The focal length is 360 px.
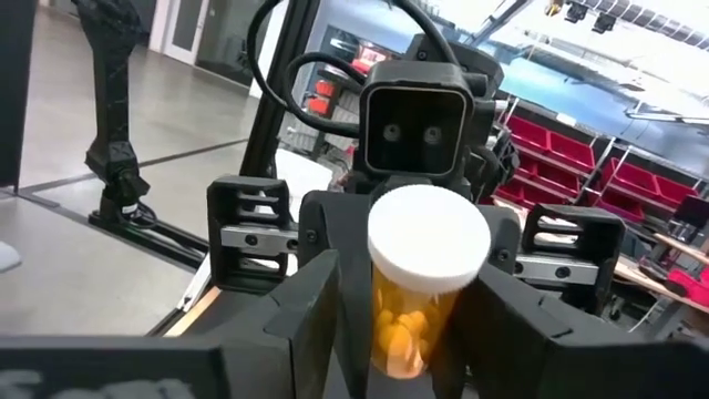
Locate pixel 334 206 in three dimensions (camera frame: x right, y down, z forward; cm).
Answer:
(-0.9, 0.2, 15.6)

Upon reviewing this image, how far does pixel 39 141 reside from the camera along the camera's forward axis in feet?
8.602

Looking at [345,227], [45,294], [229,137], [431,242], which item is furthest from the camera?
[229,137]

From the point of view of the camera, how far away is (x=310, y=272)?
3.46 inches

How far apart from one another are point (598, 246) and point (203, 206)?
8.994 ft

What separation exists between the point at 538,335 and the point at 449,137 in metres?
0.124

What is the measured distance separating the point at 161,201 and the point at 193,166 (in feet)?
2.614

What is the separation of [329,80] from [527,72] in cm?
298.6

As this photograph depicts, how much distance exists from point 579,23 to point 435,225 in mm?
5076

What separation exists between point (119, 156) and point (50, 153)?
2614 mm

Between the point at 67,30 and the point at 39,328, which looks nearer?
the point at 39,328

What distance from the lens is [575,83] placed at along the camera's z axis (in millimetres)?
4294

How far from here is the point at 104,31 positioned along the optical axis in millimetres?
539

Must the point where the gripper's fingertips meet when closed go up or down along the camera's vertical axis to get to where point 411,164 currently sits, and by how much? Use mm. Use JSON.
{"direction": "up", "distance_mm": 37}

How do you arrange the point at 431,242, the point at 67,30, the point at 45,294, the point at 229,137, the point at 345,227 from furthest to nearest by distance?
1. the point at 67,30
2. the point at 229,137
3. the point at 45,294
4. the point at 345,227
5. the point at 431,242

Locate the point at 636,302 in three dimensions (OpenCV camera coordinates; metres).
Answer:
(2.199, 0.782, 2.781)

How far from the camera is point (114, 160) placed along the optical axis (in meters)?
0.617

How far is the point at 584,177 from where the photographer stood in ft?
12.628

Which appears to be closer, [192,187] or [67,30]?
[192,187]

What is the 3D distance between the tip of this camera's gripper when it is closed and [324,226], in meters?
0.051

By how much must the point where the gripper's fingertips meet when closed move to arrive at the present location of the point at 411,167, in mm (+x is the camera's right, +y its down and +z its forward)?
(18, -36, 75)

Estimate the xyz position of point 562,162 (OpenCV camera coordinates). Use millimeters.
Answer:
(2189, -418, 3777)

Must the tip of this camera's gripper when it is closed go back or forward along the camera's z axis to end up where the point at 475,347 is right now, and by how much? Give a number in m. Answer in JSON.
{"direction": "back", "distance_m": 0.024}

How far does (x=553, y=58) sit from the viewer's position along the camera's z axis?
13.946 feet

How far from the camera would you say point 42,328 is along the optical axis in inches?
52.48

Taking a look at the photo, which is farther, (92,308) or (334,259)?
(92,308)

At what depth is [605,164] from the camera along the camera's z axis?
12.949ft
